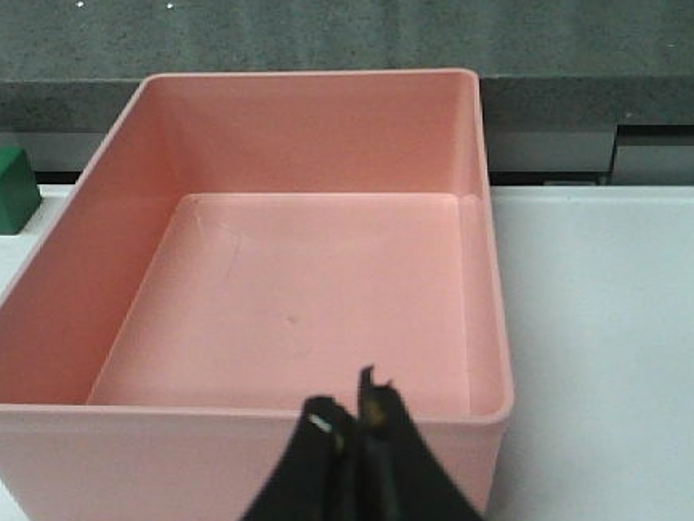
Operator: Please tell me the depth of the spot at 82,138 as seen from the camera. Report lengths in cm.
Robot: Roughly 62.2 cm from the viewpoint.
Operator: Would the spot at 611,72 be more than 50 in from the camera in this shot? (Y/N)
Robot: N
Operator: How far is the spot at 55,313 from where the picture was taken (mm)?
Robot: Approximately 421 mm.
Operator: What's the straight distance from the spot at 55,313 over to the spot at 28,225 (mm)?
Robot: Looks like 214 mm.
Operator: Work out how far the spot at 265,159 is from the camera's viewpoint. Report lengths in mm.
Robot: It's roughly 597 mm from the lens.
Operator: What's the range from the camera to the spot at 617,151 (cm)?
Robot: Close to 59.9 cm.
